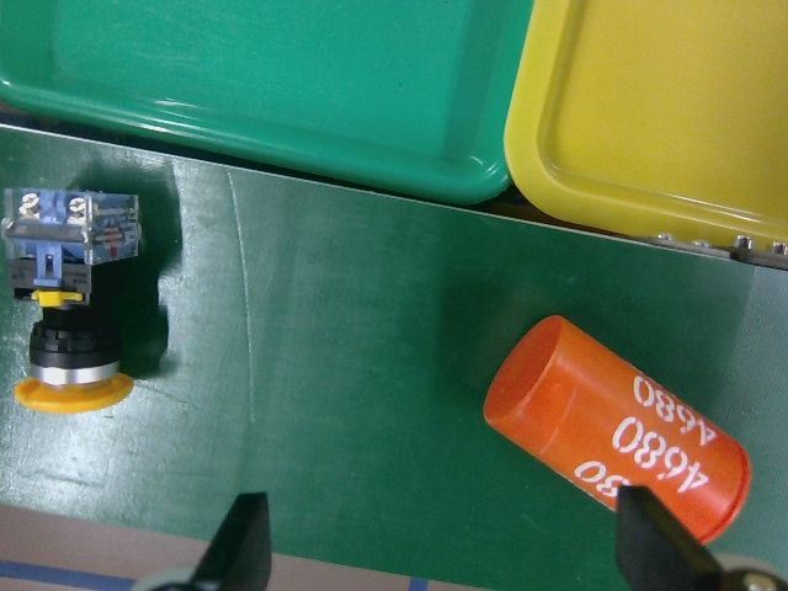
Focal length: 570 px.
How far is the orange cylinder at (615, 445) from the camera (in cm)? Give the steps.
Real size ≈ 4.4 cm
Edges: (584, 490), (658, 384)
Size in the image = sqrt((658 - 584)^2 + (490 - 384)^2) = 129 px
Distance = focal length * real size / size in the image = 570 * 4.4 / 129 = 19.4 cm
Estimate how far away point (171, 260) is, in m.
0.217
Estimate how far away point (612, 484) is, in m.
0.191
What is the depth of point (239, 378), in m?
0.222
